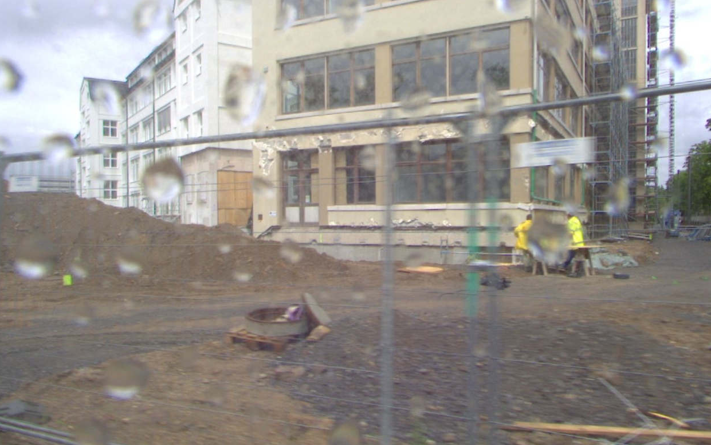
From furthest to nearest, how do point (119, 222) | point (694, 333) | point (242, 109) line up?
point (242, 109), point (119, 222), point (694, 333)

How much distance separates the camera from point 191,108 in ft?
135

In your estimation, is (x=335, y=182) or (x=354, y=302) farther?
(x=335, y=182)

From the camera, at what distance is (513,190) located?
7.83ft

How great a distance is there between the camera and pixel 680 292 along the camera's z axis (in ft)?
40.8

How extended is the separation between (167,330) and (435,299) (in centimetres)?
555

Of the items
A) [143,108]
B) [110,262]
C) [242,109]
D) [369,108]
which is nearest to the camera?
[110,262]

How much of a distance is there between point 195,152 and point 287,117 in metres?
17.0

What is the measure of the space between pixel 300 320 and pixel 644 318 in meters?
5.48

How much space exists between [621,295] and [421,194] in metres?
12.4

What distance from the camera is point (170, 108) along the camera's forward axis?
58.8m

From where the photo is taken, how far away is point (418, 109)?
2372 centimetres

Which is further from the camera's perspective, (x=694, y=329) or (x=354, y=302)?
(x=354, y=302)

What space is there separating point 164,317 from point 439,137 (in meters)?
16.3

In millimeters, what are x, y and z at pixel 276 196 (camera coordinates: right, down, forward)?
(-3842, -1206, 27206)

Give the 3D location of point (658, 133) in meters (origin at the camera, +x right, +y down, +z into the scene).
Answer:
(35.01, -9.86, 65.71)

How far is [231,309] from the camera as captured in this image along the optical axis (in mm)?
9943

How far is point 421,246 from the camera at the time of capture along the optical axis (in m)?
23.9

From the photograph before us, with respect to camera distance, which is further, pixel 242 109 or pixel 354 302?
pixel 242 109

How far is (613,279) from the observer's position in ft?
48.0

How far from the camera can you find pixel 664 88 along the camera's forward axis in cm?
211

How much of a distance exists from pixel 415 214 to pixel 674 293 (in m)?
12.5

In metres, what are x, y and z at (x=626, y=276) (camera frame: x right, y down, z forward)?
(7.02, 1.35, 14.70)
